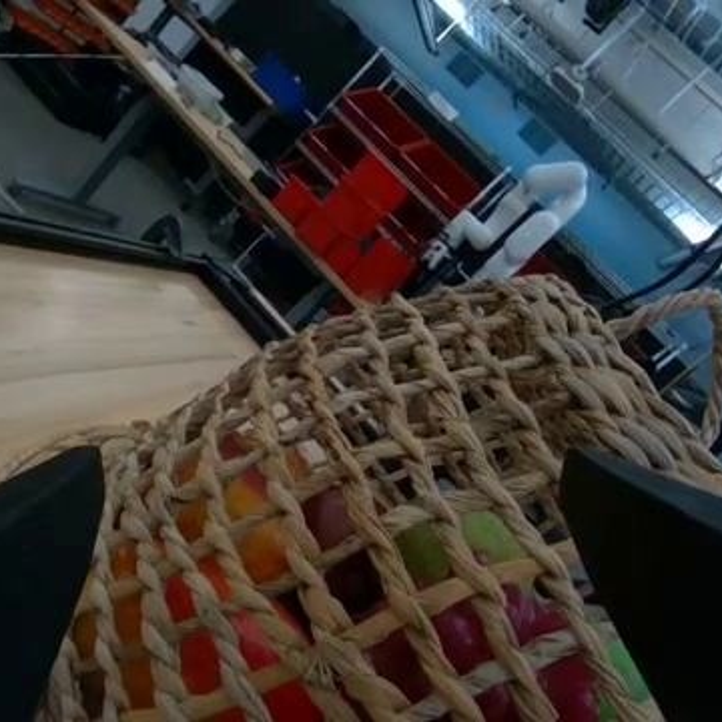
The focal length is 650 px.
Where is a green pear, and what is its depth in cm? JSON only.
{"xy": [486, 532], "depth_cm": 20.5}
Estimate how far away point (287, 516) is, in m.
0.21
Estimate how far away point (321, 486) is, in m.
0.21
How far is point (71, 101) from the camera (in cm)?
405.7
